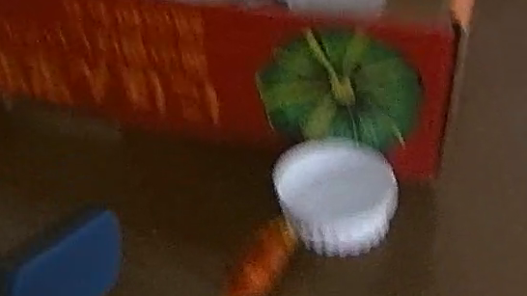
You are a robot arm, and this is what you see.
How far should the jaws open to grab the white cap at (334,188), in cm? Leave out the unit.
4.1
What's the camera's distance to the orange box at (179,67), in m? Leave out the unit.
0.264
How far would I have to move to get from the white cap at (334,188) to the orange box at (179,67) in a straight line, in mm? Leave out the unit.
74
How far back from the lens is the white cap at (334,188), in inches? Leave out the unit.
9.8
